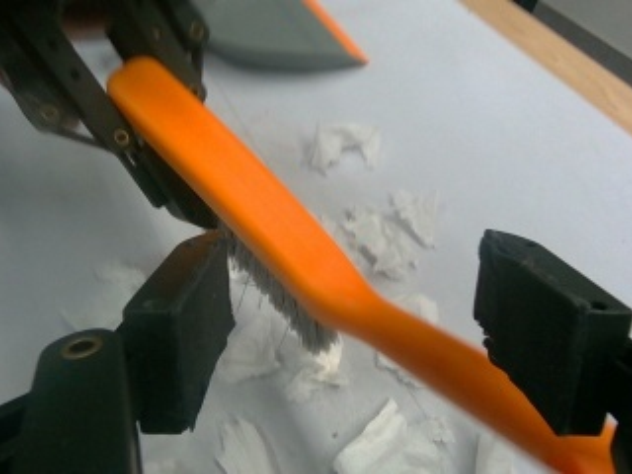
farthest of the spot at pixel (66, 56) and the spot at pixel (60, 212): The spot at pixel (60, 212).
straight-line distance the spot at pixel (188, 26) to the spot at pixel (60, 212): 18.4 cm.
the spot at pixel (109, 194) z distance from camera: 29.4 cm.
depth at the spot at pixel (188, 26): 16.0 cm.
farther of the spot at pixel (20, 139) and the spot at pixel (119, 99): The spot at pixel (20, 139).
